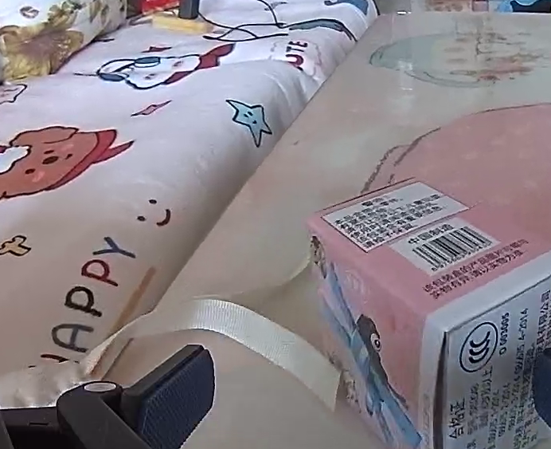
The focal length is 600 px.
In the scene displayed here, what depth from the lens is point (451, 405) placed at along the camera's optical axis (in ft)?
0.438

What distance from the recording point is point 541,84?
0.490 meters

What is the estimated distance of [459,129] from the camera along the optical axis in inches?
16.38

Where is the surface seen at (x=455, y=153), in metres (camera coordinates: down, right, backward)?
(-0.047, 0.116, -0.379)

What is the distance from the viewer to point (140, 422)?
4.17 inches

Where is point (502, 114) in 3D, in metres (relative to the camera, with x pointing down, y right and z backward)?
(-0.086, 0.172, -0.436)

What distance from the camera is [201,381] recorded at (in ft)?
0.449

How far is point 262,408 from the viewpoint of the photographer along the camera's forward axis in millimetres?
201

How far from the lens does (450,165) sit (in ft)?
1.203

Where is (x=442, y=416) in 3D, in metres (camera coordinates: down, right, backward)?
(0.046, 0.039, -0.135)

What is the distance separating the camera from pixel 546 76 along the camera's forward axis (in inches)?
19.94

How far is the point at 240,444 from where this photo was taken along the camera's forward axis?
0.189 m
